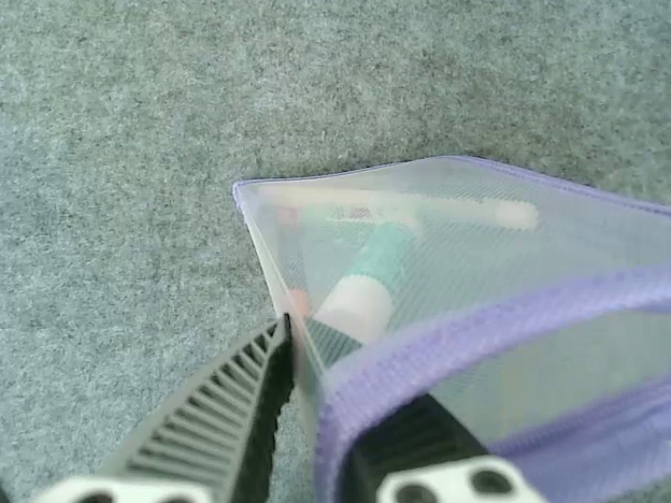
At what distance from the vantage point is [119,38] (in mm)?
254

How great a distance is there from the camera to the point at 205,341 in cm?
26.2

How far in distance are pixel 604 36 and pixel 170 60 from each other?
24.4cm

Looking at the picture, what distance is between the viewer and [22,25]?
0.248 metres

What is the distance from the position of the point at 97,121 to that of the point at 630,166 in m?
0.294

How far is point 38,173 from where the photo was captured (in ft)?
0.821

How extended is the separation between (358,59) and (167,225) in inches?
5.45

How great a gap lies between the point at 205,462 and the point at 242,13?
24.5 cm

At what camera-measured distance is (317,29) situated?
26.8 centimetres

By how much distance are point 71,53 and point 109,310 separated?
13.5 cm

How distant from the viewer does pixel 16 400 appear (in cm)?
25.3

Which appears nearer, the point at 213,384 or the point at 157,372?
the point at 213,384

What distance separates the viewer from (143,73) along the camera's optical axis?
0.839 feet

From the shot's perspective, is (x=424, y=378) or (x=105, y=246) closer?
(x=424, y=378)

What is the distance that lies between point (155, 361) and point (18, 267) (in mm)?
85

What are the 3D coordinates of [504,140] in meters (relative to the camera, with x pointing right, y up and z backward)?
(0.096, 0.063, -0.281)

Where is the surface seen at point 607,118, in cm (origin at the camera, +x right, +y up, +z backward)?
(15.4, 7.5, -28.2)

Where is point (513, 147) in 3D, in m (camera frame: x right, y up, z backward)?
(0.101, 0.059, -0.281)

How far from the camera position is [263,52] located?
0.264 m

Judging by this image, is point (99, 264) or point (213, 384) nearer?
point (213, 384)

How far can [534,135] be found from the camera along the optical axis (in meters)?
0.281
